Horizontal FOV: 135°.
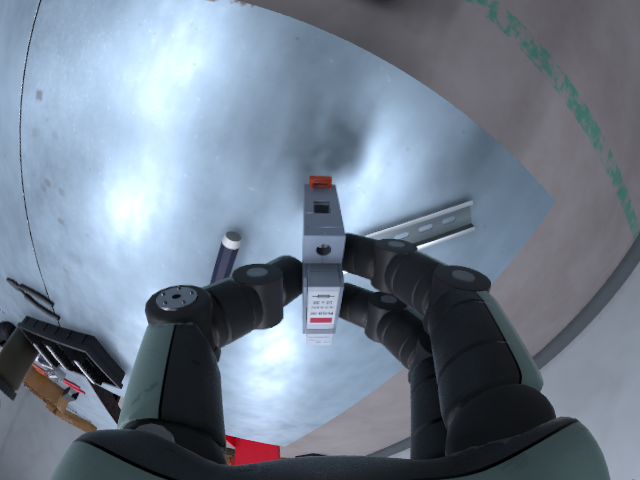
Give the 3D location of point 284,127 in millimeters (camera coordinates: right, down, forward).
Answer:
(-28, -87, 196)

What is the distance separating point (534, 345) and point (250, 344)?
189.0 centimetres

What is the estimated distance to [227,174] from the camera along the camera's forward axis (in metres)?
0.22

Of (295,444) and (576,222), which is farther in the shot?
(295,444)

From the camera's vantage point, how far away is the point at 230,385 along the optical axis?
1.362 ft

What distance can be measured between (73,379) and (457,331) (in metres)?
1.05

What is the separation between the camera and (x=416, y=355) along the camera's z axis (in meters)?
0.10

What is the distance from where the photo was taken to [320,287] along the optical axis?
114 millimetres

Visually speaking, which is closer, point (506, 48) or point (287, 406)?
point (287, 406)

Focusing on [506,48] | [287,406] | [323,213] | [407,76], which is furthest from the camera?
[506,48]

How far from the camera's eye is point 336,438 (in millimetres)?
1991

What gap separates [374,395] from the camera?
1.46 metres

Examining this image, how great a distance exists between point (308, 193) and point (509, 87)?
822mm

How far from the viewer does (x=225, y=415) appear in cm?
50.8

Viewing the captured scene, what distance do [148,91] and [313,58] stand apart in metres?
0.14

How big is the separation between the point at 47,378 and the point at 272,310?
4.333 ft

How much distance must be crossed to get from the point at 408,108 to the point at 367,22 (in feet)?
1.76

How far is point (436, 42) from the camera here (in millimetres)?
524

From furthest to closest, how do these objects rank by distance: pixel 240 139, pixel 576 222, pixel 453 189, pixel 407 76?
1. pixel 576 222
2. pixel 453 189
3. pixel 240 139
4. pixel 407 76

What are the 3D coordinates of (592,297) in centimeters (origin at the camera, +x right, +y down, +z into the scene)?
(179.8, 37.9, 110.7)

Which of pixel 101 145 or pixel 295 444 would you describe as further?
pixel 295 444

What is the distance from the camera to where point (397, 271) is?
4.37 inches

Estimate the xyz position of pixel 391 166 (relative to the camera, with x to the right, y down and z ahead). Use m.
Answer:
(0.059, -0.061, 0.214)
